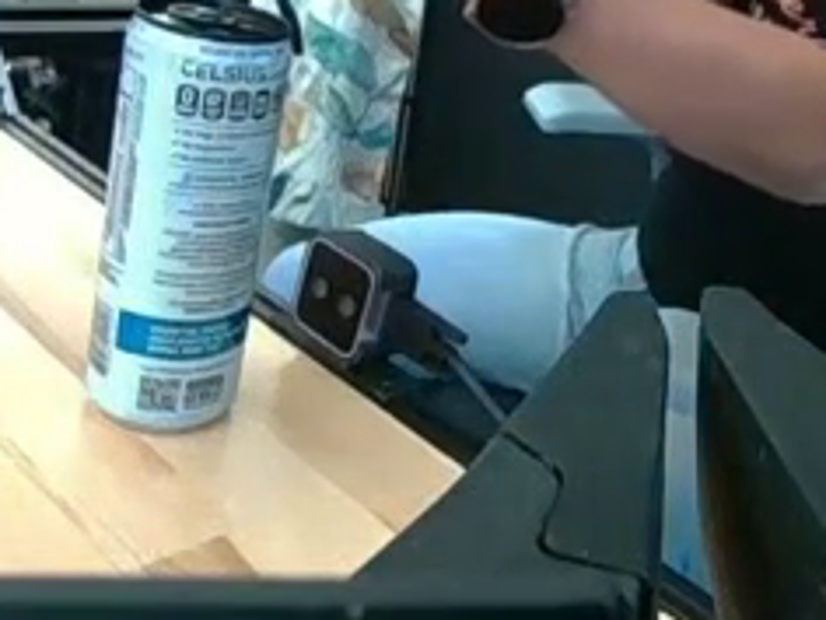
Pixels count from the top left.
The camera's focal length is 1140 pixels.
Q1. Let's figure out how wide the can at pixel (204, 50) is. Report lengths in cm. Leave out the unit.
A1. 5.7

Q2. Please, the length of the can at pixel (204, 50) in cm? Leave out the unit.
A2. 16.0

